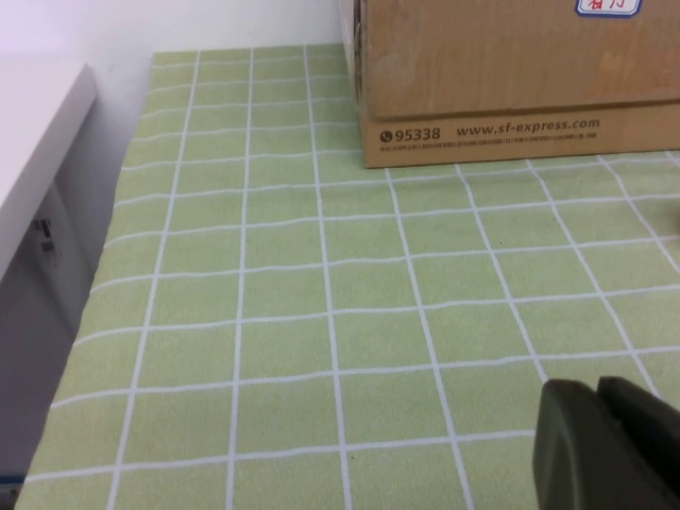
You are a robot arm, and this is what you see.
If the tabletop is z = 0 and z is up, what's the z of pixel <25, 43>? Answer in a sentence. Measured up from the tabletop, pixel <25, 43> is at 0.7 in.
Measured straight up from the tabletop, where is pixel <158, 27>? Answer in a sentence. Relative to the tabletop, the height of pixel <158, 27> is 1.0 in.
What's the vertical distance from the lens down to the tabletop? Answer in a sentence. The lens's height over the tabletop is 9.6 in.
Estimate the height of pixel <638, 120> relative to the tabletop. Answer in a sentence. Relative to the tabletop, the height of pixel <638, 120> is 1.1 in.
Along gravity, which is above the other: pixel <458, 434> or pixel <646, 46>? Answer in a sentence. Of pixel <458, 434> and pixel <646, 46>, pixel <646, 46> is higher.
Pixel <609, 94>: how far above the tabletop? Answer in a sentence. Pixel <609, 94> is 1.9 in above the tabletop.
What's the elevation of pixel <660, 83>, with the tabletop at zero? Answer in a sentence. Relative to the tabletop, the height of pixel <660, 83> is 2.2 in.
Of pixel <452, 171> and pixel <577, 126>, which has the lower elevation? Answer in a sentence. The one that's lower is pixel <452, 171>.
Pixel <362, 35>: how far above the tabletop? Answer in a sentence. Measured up from the tabletop, pixel <362, 35> is at 3.7 in.
